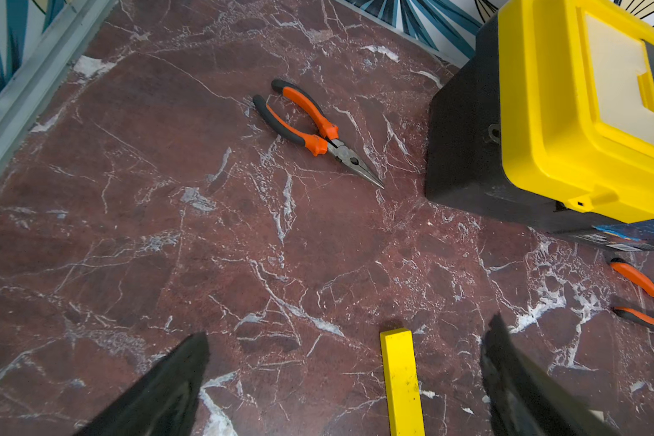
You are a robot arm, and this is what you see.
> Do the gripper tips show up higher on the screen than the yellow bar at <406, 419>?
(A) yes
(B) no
A
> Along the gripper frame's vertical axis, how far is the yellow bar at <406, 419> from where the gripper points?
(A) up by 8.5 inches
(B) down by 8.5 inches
B
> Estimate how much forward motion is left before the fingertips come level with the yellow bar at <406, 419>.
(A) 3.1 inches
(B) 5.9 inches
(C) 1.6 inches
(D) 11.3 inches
A
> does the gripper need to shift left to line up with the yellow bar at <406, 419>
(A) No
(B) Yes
A
